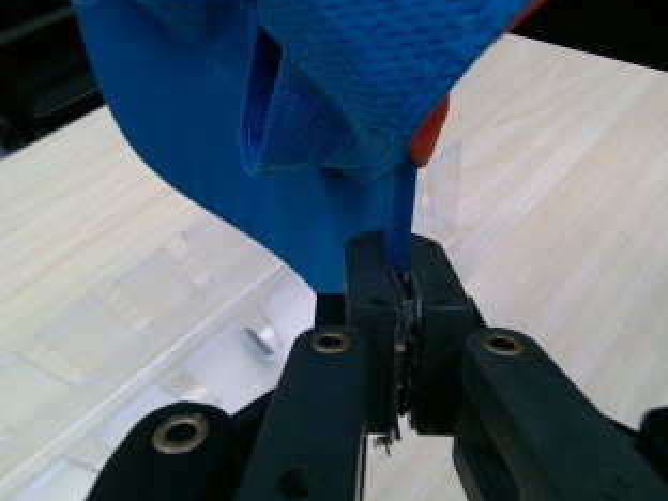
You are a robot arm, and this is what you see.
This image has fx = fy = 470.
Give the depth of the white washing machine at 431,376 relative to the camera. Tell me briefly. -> This photo doesn't show any white washing machine.
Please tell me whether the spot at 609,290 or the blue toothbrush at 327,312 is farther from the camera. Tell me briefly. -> I can't tell, because I don't see any blue toothbrush.
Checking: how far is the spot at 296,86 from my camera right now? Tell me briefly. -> Somewhere near 9 centimeters.
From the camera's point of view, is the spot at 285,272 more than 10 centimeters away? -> Yes.
